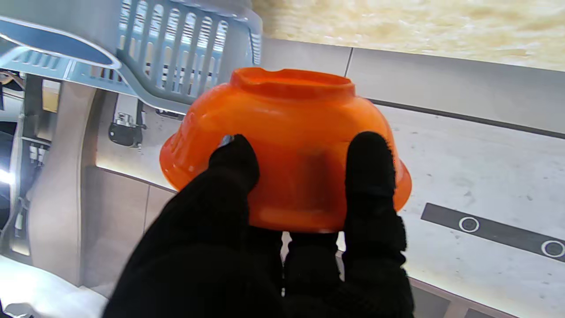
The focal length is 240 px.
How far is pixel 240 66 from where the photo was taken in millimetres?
322

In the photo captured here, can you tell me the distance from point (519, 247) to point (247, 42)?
59.6 cm

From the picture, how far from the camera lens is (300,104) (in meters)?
0.133

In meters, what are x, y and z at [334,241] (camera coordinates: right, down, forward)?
(0.034, 0.040, 0.124)

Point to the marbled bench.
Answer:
(419,27)

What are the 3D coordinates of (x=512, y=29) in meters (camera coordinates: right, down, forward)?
(0.304, -0.168, 0.293)

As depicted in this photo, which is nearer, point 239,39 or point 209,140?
point 209,140

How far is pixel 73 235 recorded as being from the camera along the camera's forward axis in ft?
2.642

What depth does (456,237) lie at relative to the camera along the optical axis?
468mm

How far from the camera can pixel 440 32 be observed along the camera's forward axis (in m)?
0.345

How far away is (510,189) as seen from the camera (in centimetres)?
43.3

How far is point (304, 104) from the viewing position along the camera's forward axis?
0.133 m

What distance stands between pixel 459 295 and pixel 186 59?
64.8 centimetres

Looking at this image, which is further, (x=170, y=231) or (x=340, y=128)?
(x=340, y=128)

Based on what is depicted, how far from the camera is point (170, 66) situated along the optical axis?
0.987 ft

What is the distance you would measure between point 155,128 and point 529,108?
81.1cm

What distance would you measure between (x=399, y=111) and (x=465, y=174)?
0.171m

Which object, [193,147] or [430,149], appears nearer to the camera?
[193,147]

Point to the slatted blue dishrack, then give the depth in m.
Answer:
[177,48], 0.300 m

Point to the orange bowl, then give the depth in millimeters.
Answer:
[287, 145], 124 millimeters
